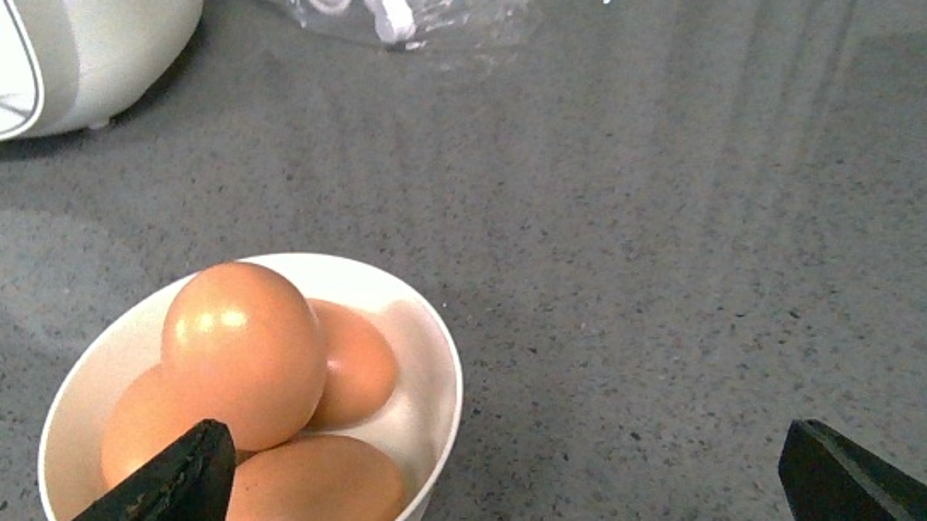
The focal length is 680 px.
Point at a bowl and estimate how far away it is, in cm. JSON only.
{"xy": [414, 428], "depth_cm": 21.9}
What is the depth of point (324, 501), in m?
0.171
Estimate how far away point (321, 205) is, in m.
0.332
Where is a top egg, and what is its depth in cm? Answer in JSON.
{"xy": [244, 346], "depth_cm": 16.6}
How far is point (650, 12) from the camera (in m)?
0.477
